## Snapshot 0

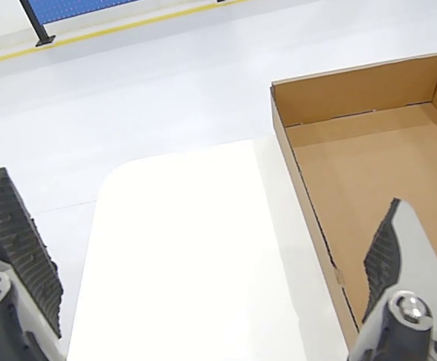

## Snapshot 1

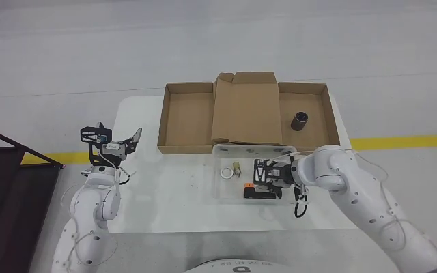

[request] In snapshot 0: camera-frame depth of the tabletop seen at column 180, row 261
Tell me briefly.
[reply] 35.1cm or so.
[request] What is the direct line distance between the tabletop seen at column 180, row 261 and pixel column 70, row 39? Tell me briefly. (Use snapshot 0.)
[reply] Just about 253.0cm.
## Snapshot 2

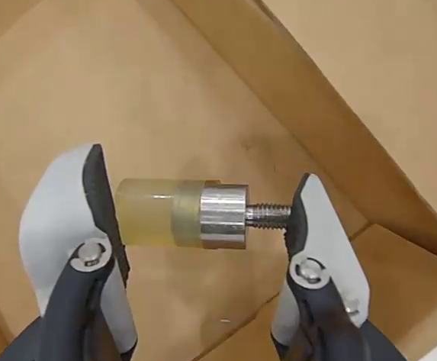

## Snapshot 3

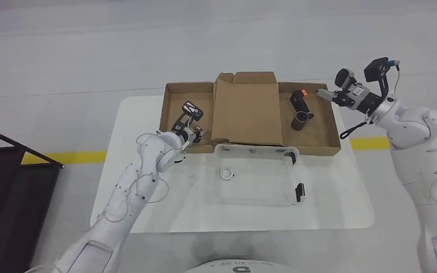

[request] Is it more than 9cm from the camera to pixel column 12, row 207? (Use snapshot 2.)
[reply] Yes.
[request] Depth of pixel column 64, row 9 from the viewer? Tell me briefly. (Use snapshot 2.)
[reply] About 22.5cm from the camera.
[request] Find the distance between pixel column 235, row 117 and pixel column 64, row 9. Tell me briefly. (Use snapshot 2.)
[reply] Best guess: 13.3cm.
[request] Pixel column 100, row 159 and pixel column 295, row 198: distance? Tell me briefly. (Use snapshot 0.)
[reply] Best guess: 132.1cm.
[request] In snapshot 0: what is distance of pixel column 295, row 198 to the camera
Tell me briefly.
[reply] About 38.3cm.
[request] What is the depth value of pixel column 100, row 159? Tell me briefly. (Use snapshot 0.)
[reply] 155.9cm or so.
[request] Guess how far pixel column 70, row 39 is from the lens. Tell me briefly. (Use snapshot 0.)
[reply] Close to 243.2cm.
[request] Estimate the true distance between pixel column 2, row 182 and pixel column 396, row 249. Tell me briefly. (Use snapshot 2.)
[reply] Around 21.4cm, point to point.
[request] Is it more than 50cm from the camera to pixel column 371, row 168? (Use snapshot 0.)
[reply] No.
